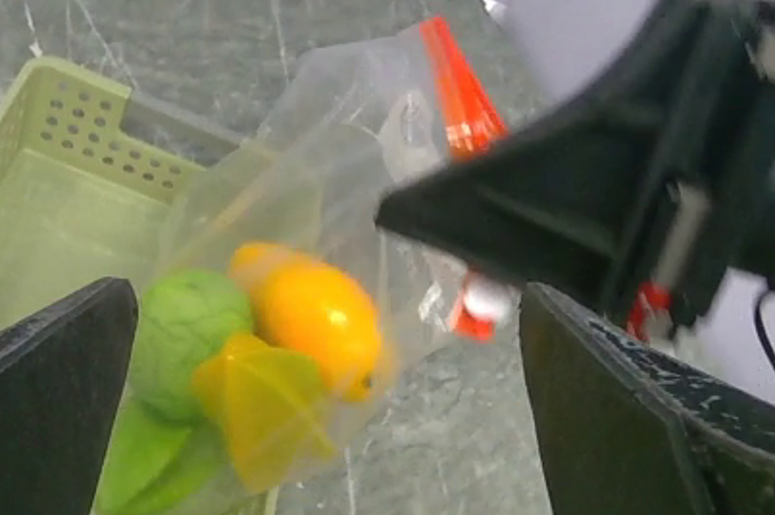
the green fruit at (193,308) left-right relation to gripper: left
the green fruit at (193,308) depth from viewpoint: 348mm
